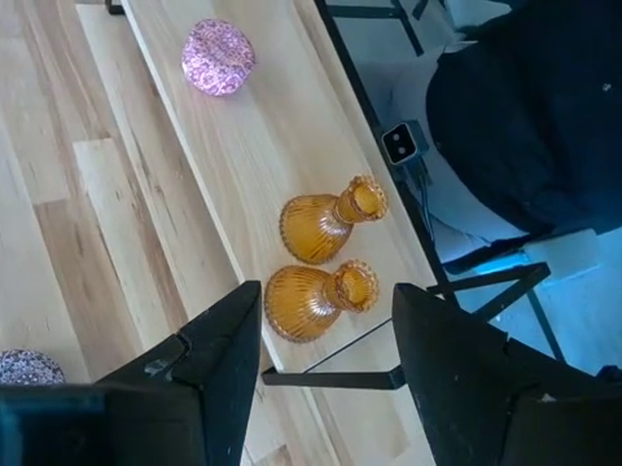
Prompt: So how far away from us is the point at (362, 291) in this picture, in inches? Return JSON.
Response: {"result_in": 12.2}

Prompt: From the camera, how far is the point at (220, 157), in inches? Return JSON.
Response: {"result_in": 15.2}

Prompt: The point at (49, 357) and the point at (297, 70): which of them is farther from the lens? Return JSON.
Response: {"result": "point at (297, 70)"}

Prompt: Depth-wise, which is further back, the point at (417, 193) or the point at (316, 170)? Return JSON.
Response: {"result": "point at (417, 193)"}

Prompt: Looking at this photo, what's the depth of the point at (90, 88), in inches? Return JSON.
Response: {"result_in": 15.3}

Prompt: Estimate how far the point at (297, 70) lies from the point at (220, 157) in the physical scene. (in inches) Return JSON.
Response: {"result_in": 6.1}

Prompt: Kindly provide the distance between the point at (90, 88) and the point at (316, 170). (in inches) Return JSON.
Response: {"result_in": 9.1}

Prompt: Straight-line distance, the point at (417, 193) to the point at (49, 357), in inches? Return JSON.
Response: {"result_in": 17.6}

